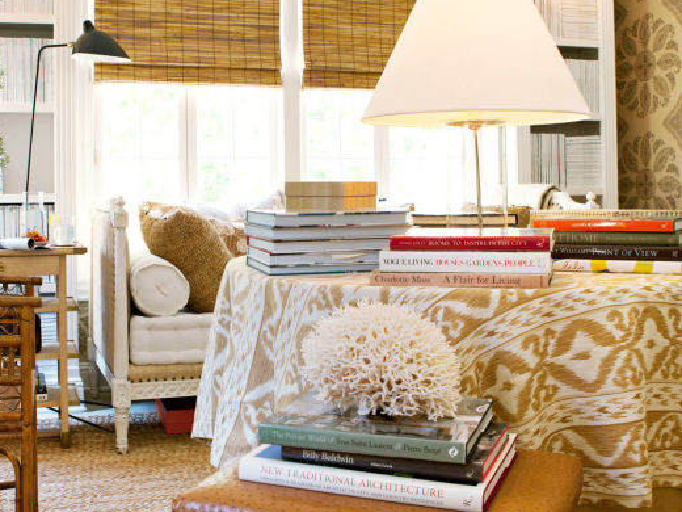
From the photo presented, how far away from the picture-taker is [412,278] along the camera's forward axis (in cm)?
147

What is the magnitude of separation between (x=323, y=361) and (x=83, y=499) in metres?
1.64

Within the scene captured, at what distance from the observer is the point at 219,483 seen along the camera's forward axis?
3.80 feet

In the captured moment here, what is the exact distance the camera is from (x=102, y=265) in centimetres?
339

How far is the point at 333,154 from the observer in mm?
4585

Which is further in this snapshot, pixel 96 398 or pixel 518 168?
pixel 518 168

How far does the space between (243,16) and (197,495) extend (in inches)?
139

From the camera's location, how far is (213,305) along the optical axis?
3.15 metres

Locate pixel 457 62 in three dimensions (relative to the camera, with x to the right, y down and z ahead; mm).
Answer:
(208, -348, 1498)

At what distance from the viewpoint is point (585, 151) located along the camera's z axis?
15.7ft

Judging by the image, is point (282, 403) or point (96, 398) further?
point (96, 398)

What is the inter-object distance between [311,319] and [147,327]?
1.71 meters

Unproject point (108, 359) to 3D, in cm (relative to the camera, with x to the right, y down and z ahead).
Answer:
(-89, 39, 319)

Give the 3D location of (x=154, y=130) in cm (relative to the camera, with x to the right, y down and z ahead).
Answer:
(-96, -64, 422)

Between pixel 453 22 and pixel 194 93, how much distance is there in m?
2.94

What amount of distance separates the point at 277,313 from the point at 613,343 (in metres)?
0.58

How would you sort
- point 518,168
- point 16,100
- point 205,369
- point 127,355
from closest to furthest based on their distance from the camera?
point 205,369 → point 127,355 → point 16,100 → point 518,168

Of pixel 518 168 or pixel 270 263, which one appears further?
pixel 518 168

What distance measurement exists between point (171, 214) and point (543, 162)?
241 cm

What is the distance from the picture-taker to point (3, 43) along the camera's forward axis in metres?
3.70

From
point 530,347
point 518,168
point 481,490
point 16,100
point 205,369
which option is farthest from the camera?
point 518,168

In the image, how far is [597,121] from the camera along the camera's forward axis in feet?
16.0

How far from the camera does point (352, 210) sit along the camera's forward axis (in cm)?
166
